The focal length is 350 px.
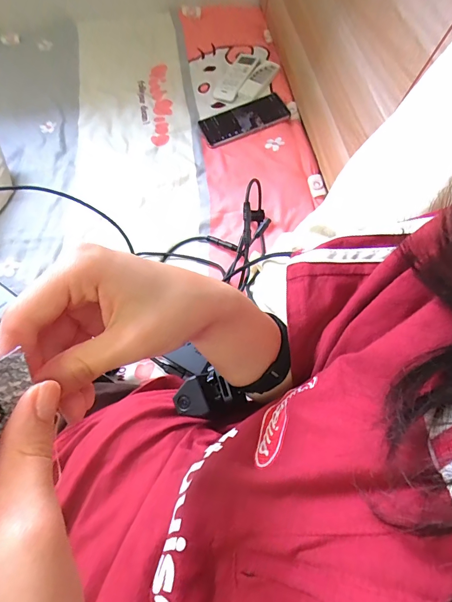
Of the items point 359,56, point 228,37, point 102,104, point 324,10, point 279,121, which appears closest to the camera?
point 359,56

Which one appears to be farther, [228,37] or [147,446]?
[228,37]

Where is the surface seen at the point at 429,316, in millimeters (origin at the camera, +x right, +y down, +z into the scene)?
(93, 7, 162)

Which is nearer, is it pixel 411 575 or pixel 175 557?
pixel 411 575

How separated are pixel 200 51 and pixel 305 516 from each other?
88.3 cm

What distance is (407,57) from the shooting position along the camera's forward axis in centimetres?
39.4

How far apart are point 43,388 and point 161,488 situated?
156mm

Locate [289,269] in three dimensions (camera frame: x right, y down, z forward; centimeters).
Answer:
(5.5, -2.8, 30.5)

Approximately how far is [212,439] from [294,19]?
2.552 feet

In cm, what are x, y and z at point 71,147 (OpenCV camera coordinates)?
(-29.8, -29.7, 68.2)

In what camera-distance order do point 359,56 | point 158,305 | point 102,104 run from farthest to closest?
point 102,104
point 359,56
point 158,305

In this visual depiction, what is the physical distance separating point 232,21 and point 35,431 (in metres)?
0.972

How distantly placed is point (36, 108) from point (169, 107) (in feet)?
0.934

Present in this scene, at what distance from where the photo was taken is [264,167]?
0.622 m

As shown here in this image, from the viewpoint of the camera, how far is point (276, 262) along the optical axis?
1.424ft

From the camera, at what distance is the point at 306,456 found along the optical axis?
0.166 metres

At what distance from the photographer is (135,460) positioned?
28.6 centimetres

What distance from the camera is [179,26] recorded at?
2.666 ft

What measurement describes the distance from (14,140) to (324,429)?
794 mm

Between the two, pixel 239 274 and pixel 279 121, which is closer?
pixel 239 274

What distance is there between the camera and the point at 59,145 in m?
0.684

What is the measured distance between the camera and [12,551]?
0.101 meters

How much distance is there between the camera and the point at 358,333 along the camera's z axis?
217mm
